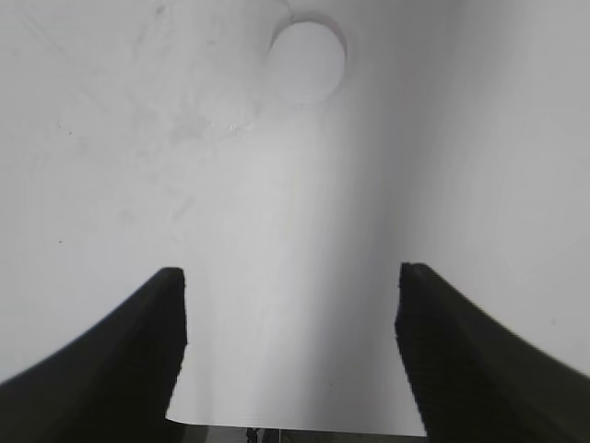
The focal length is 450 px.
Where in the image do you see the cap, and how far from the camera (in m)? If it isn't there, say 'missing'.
(308, 63), 0.230 m
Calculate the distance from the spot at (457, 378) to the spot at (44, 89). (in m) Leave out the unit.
0.248
